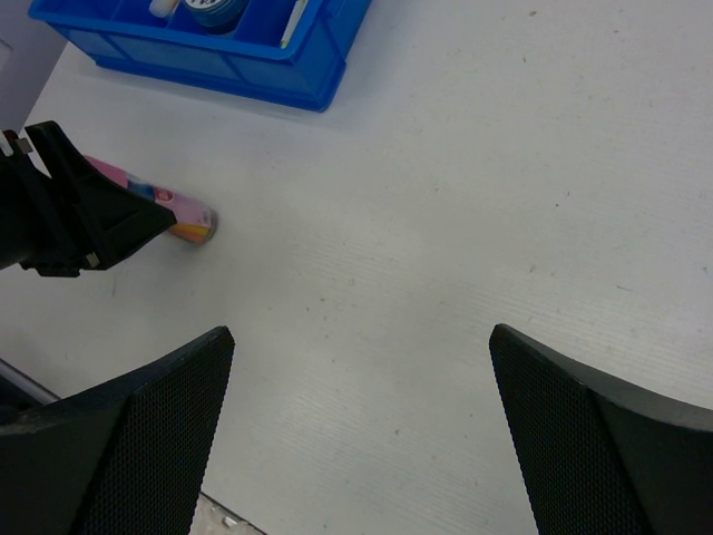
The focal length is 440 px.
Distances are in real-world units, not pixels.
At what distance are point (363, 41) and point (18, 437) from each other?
1.481 ft

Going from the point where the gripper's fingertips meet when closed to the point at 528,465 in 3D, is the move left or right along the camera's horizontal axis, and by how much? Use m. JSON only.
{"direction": "right", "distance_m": 0.045}

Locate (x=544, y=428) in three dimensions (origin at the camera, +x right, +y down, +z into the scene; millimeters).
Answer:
(43, 37, 105)

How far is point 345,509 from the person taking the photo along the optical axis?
1.078ft

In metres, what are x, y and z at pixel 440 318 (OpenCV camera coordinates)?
(0.059, 0.034, 0.343)

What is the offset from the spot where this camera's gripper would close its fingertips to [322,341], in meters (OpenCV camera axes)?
(-0.035, 0.038, 0.217)

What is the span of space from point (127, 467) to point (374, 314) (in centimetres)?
28.1

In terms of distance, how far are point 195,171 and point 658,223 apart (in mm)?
419

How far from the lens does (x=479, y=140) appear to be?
371mm

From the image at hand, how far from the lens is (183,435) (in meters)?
0.108

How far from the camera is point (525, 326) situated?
324 mm

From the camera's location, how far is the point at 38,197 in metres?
0.264

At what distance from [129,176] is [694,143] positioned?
17.45 inches

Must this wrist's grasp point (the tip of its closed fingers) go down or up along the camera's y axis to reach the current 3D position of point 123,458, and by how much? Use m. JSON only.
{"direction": "down", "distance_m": 0.017}

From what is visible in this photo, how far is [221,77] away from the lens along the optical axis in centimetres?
43.9

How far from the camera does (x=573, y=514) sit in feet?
0.298

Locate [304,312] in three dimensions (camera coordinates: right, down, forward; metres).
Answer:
(-0.052, 0.033, 0.378)

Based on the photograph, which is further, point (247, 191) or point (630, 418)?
point (247, 191)

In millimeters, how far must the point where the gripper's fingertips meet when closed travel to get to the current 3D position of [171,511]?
75

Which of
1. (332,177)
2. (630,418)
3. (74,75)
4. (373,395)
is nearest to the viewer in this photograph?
(630,418)

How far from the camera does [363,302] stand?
14.36 inches

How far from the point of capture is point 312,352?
36.7 centimetres

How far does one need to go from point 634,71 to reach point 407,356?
0.291m

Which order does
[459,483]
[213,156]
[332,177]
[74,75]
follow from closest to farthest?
[459,483]
[332,177]
[213,156]
[74,75]

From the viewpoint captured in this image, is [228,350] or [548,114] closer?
[228,350]

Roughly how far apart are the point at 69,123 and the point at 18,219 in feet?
1.131

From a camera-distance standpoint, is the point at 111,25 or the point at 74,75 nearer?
the point at 111,25
